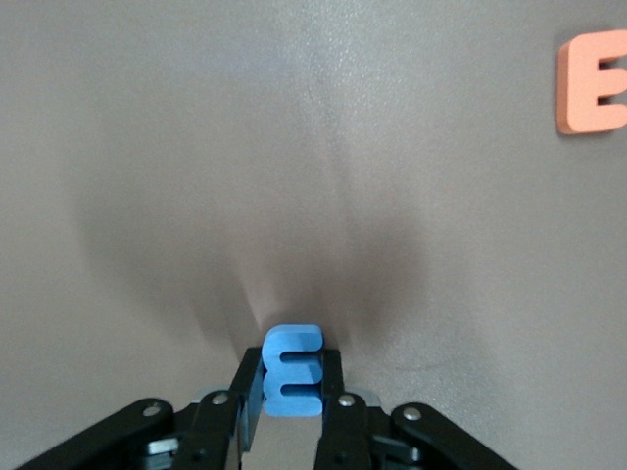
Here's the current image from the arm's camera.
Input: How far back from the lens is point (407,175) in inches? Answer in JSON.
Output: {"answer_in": 5.6}
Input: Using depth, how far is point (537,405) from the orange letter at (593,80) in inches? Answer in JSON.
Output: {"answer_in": 4.9}
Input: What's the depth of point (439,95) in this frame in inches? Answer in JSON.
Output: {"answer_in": 5.4}
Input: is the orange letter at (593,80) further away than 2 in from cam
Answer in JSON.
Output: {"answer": true}
